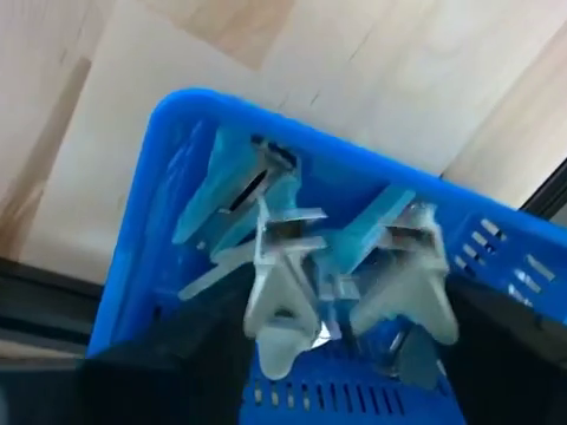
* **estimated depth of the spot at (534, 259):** 5.7 inches
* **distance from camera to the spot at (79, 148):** 5.1 inches
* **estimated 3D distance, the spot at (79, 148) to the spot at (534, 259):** 6.7 inches
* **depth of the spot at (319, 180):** 5.8 inches
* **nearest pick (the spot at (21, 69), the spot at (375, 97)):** the spot at (21, 69)
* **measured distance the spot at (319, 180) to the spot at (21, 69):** 3.9 inches
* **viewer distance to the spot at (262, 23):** 4.7 inches
